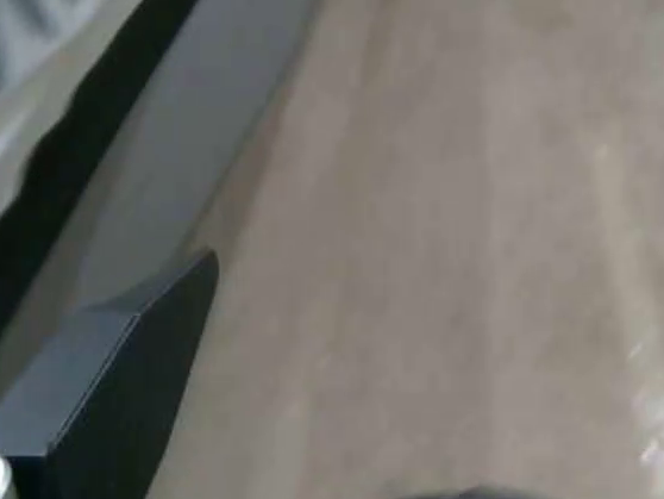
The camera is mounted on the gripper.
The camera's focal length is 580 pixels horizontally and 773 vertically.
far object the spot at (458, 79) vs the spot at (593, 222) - The spot at (458, 79).
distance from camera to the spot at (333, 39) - 102 centimeters.
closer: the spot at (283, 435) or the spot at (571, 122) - The spot at (283, 435).
